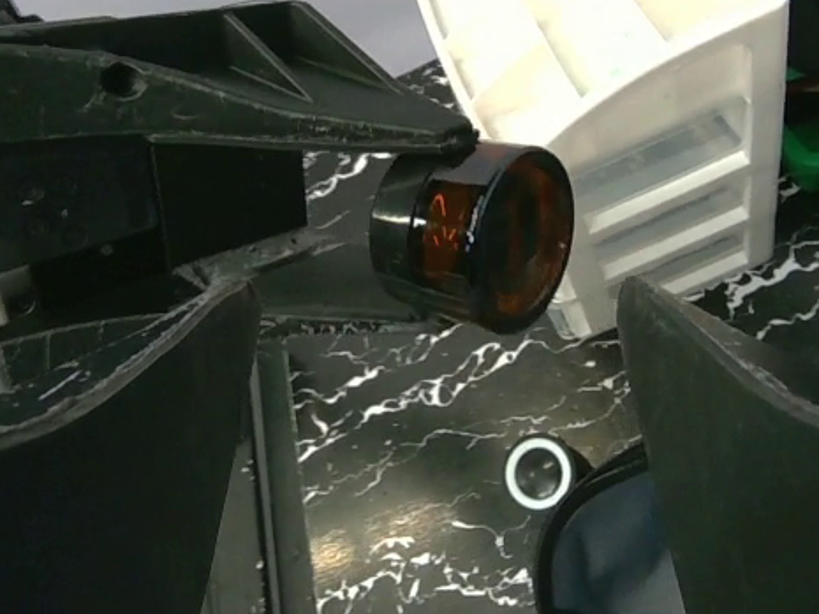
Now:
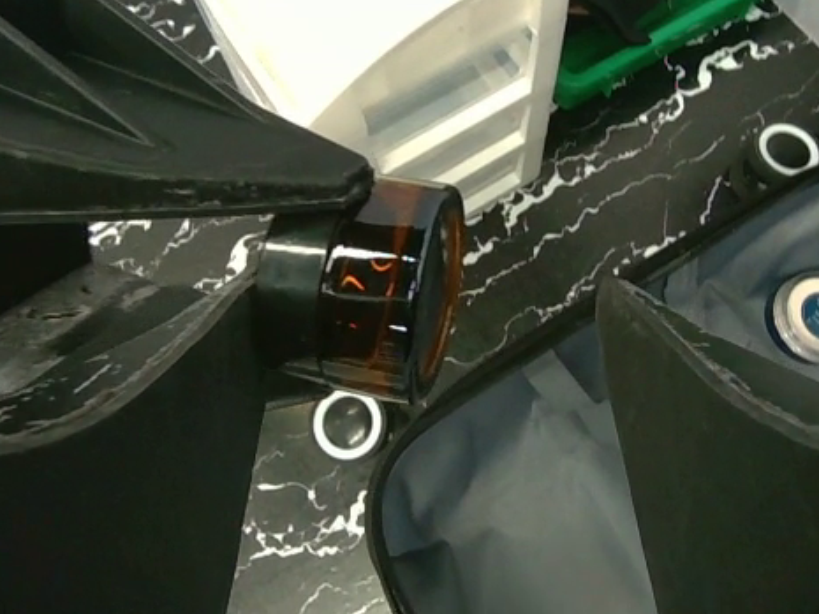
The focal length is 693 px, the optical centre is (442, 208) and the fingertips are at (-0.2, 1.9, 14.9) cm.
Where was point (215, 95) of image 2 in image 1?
[374, 78]
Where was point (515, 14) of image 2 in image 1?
[725, 83]
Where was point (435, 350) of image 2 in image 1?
[531, 302]
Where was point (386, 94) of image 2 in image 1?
[594, 154]
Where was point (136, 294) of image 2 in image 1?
[326, 247]
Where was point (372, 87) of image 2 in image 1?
[578, 145]
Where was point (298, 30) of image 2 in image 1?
[518, 95]
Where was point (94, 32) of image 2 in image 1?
[309, 40]
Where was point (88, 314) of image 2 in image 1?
[289, 254]
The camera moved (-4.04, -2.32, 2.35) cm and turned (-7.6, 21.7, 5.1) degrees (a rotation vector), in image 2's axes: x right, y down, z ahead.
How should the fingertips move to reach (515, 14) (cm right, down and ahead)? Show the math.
Match in image 1: (725, 83)
Lens distortion: small
Corrected for the turn = (725, 83) rotated by (7.6, -21.7, -5.1) degrees = (437, -15)
Parallax in x = 437 - 515 = -78 px
Pixels from centre = 437 - 442 = -5 px
Depth = (focal length * move right - pixels from centre * move ahead) / parallax = (693 * (-4.04) - (-5) * 2.35) / (-78) = (-2799.72 - (-11.75)) / (-78) = -2787.97 / (-78) = 35.7 cm
Right of the camera = (x - centre x) * depth / focal length = (515 - 442) * 35.7 / 693 = 3.8 cm
Down from the camera = (y - centre y) * depth / focal length = (14 - 208) * 35.7 / 693 = -10.0 cm
From the fingertips = (right, down, depth) - fingertips = (3.8, -10.0, 35.7) - (-0.2, 1.9, 14.9) = (4.0, -11.9, 20.8) cm
Between the fingers? no
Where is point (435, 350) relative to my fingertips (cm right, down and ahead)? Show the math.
Match in image 1: (531, 302)
Lens distortion: small
Corrected for the turn = (531, 302) rotated by (7.6, -21.7, -5.1) degrees = (269, 213)
Parallax in x = 269 - 435 = -166 px
Pixels from centre = 269 - 442 = -173 px
Depth = (focal length * move right - pixels from centre * move ahead) / parallax = (693 * (-4.04) - (-173) * 2.35) / (-166) = (-2799.72 - (-406.55)) / (-166) = -2393.17 / (-166) = 14.4 cm
Right of the camera = (x - centre x) * depth / focal length = (435 - 442) * 14.4 / 693 = -0.1 cm
Down from the camera = (y - centre y) * depth / focal length = (350 - 208) * 14.4 / 693 = 3.0 cm
From the fingertips = (right, down, depth) - fingertips = (-0.1, 3.0, 14.4) - (-0.2, 1.9, 14.9) = (0.1, 1.1, -0.5) cm
Between the fingers? yes
